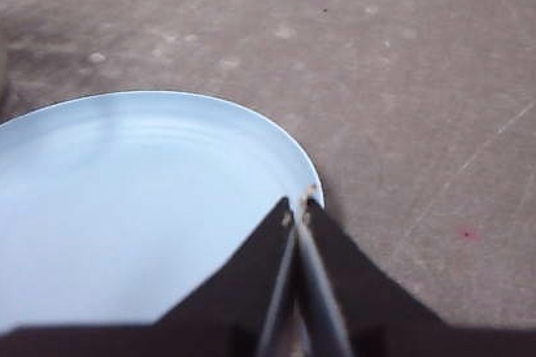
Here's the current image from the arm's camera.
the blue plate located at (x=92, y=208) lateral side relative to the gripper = left
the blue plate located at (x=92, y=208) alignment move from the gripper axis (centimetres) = 10.6 left and 9.0 down
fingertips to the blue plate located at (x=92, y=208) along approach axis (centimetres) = 14.8
